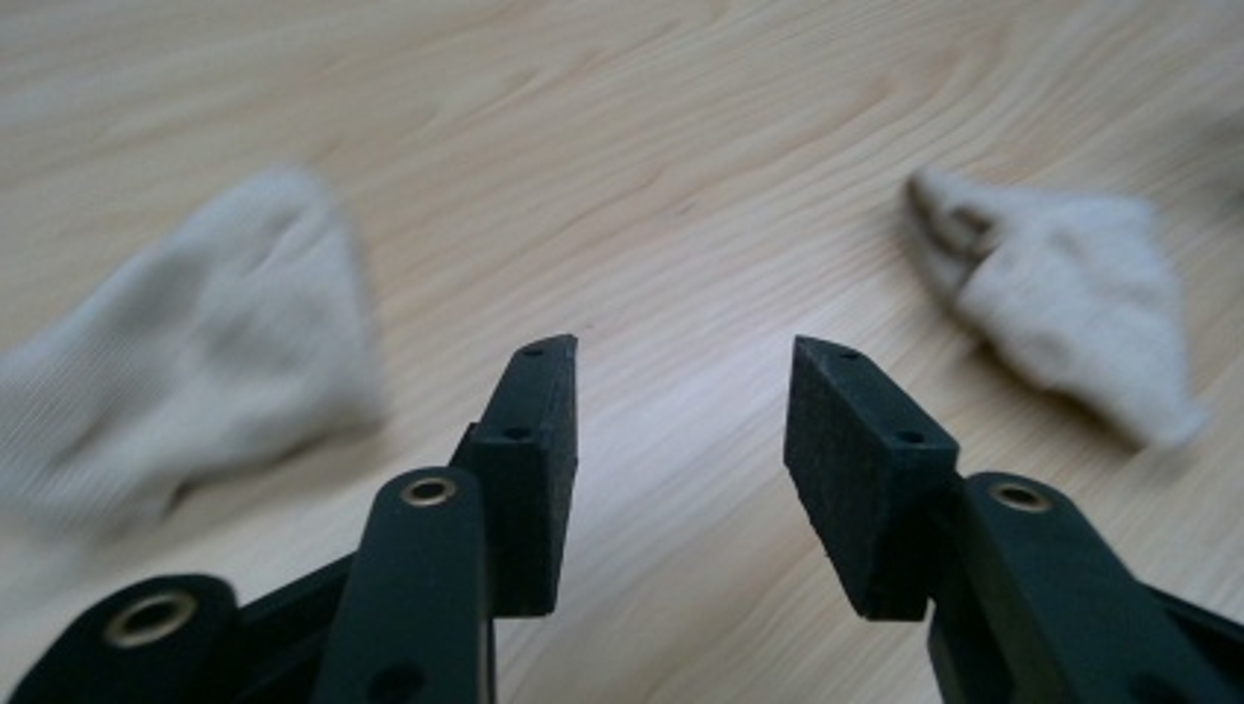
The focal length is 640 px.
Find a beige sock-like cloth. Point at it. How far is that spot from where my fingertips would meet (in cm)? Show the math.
Where the fingertips would meet: at (676, 394), depth ≈ 11.4 cm
Beige sock-like cloth: at (203, 368), depth ≈ 15.5 cm
Forward = object depth - fingertip depth = 15.5 - 11.4 = 4.1 cm
Right of the fingertips ≈ -11.2 cm
Down from the fingertips ≈ -0.4 cm
Total distance = sqrt(forward^2 + right^2 + down^2) = sqrt(4.1^2 + (-11.2)^2 + (-0.4)^2) = 11.9 cm
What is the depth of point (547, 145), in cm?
25.8
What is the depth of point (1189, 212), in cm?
24.3
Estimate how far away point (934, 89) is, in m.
0.291
